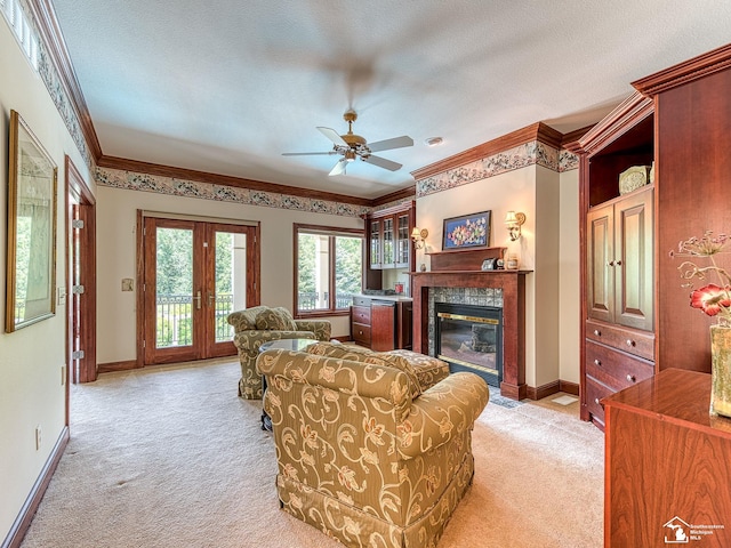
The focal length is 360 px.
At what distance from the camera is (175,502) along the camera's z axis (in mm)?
1961

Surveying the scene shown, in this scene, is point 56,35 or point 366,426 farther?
point 56,35

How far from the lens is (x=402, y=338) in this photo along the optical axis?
5492mm

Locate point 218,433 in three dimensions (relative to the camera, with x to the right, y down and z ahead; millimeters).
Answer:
(-1165, 1265, 2826)

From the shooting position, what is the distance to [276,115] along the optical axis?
3.30 metres

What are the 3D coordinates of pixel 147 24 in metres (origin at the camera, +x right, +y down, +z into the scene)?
(-1.29, -1.48, 2.11)

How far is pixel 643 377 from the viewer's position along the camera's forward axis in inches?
92.5

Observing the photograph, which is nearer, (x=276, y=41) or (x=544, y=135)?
(x=276, y=41)

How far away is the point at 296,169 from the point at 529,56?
3.32 metres

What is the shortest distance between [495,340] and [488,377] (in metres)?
0.43

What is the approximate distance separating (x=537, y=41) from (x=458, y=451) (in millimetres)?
2490

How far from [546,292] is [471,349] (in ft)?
3.69

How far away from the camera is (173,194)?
4977 millimetres

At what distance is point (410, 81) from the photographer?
8.93ft

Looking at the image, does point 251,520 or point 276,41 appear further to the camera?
point 276,41

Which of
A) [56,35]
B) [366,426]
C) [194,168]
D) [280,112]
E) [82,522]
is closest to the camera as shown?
[366,426]

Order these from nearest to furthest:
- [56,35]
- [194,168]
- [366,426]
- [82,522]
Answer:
[366,426] → [82,522] → [56,35] → [194,168]

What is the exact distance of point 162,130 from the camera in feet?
12.0

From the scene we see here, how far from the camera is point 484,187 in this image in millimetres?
4129

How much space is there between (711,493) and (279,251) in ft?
17.9

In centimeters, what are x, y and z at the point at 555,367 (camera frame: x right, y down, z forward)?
(206, 101, 386)

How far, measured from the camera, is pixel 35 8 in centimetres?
188

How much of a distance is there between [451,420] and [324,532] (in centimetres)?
85
